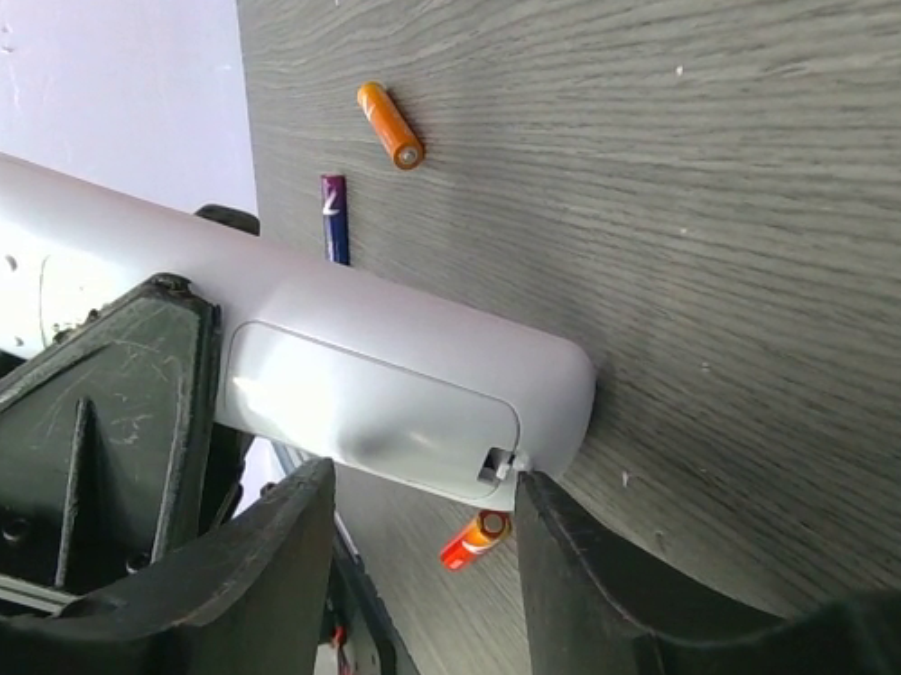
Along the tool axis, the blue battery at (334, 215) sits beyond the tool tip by 18.1 centimeters.
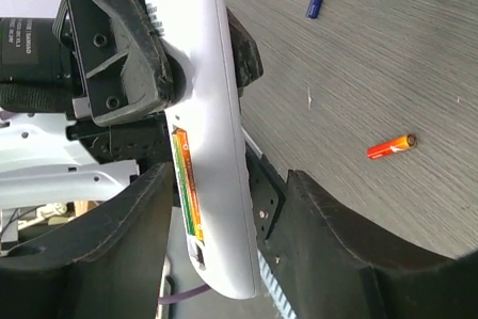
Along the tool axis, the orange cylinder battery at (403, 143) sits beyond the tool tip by 10.2 centimeters.
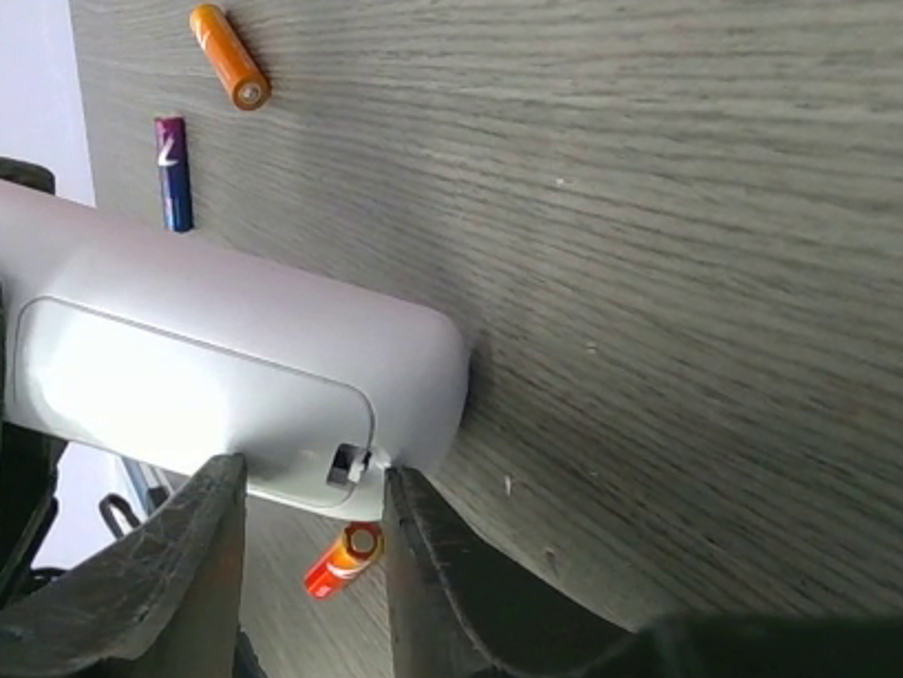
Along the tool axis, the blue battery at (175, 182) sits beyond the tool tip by 17.5 centimeters.
